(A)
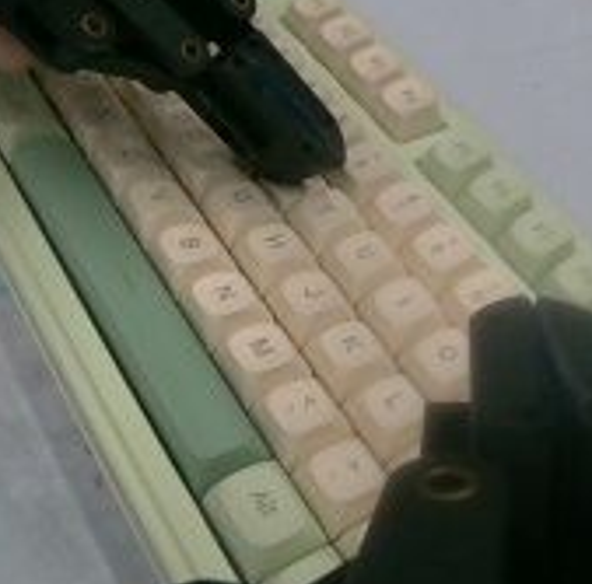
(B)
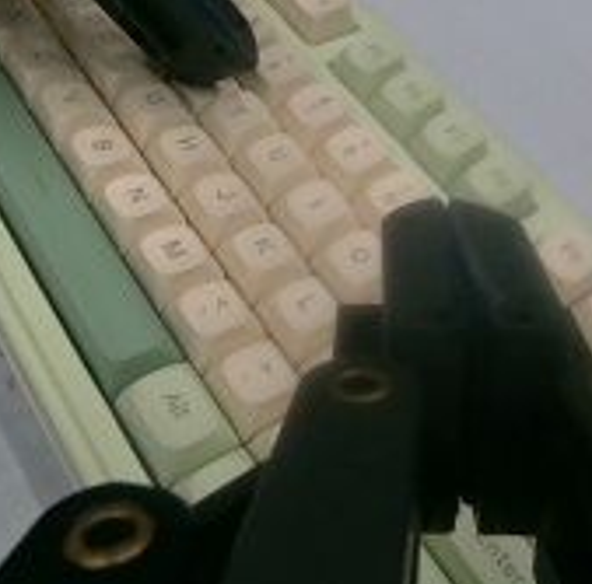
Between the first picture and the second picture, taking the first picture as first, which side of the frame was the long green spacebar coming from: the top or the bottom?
the bottom
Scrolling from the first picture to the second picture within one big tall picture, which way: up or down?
down
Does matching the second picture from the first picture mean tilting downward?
yes
